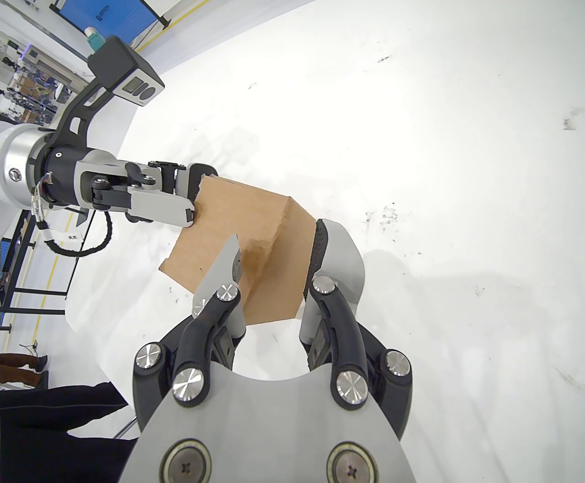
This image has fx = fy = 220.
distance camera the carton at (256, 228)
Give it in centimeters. 12.9 centimeters.
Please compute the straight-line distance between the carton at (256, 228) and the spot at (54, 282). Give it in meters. Estimated: 2.768 meters.
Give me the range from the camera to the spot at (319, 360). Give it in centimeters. Close to 7.3 centimeters.
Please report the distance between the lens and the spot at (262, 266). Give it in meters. 0.123 meters, roughly.
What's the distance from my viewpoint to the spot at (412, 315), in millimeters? About 142 millimeters from the camera.
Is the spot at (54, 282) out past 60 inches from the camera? Yes
